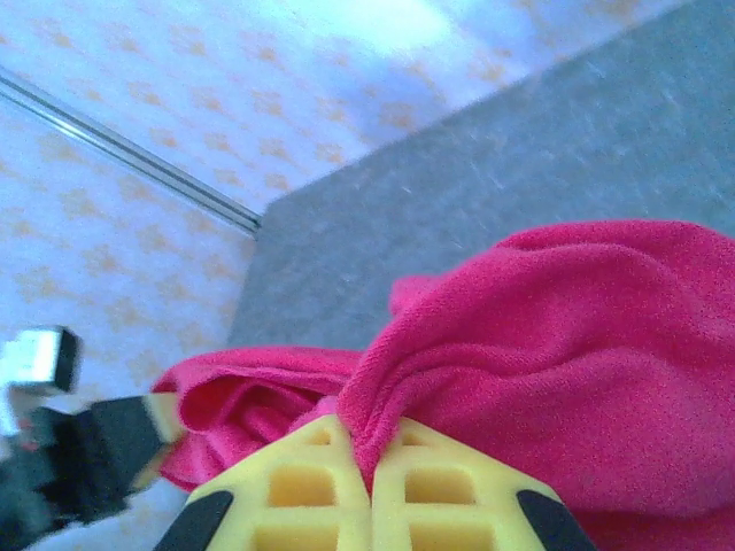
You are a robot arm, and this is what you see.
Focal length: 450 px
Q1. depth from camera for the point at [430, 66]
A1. 543 millimetres

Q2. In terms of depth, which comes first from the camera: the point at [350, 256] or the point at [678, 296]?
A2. The point at [678, 296]

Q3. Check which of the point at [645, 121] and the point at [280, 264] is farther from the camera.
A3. The point at [280, 264]

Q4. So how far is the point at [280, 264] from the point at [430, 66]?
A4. 386 millimetres

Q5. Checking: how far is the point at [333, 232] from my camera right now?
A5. 678 millimetres

